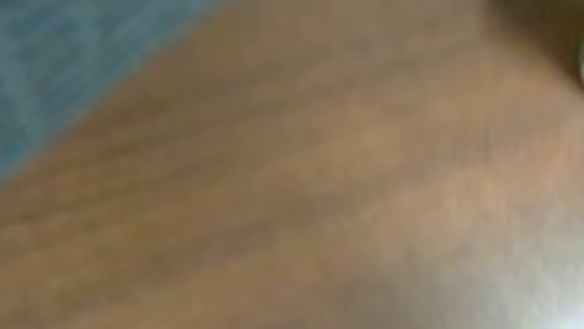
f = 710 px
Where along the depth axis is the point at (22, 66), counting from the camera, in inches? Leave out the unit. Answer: 10.9
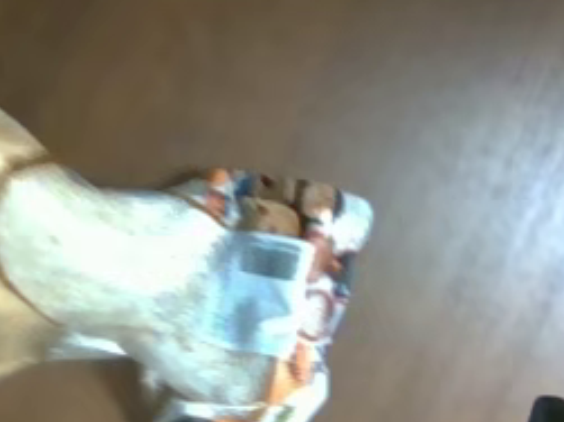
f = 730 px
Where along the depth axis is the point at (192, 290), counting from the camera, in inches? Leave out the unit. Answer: 11.7
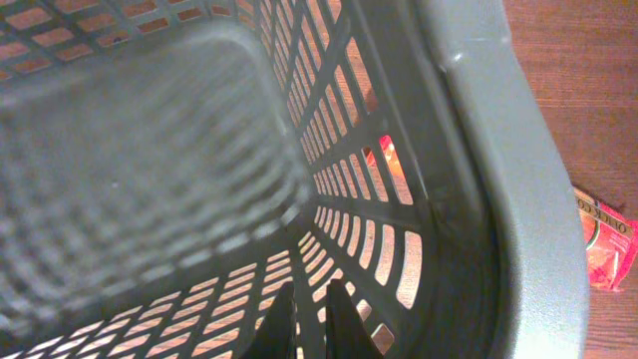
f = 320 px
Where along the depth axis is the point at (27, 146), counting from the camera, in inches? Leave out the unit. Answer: 11.9
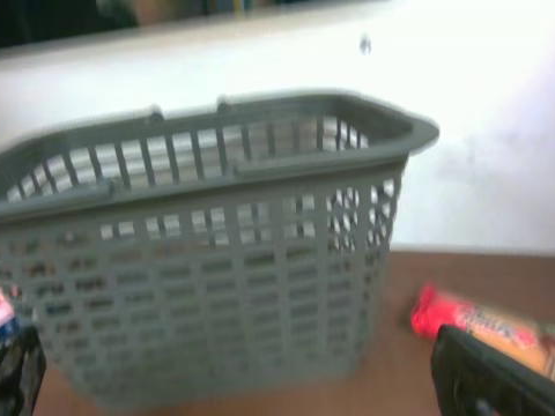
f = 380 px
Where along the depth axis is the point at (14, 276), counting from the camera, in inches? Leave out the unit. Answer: 11.2
